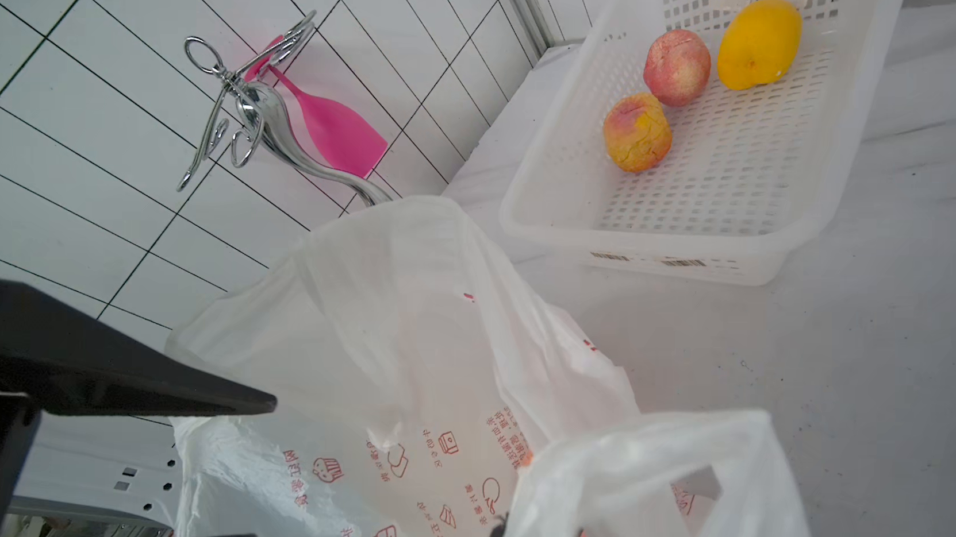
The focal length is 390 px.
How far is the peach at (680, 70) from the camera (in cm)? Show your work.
Physical size ≈ 7.3 cm
Edges: (653, 43), (701, 91)
Size in the image = √((701 - 653)² + (91 - 43)²) = 68 px
Distance = focal length · physical size / size in the image = 390 · 7.3 / 68 = 41.9 cm
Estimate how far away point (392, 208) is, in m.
0.170
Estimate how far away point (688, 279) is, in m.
0.368
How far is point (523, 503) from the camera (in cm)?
9.1
